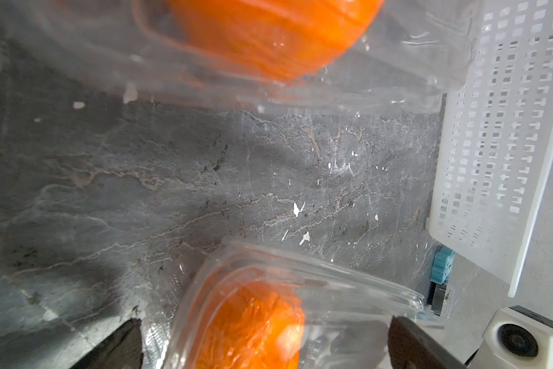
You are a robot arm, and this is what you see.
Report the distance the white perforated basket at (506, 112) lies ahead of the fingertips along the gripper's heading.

That'd be 21.0 centimetres.

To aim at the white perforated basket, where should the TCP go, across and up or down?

You'd go 25.3 centimetres right and 4.0 centimetres up.

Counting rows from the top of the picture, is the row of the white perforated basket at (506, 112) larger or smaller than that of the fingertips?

The row number is smaller for the white perforated basket at (506, 112).

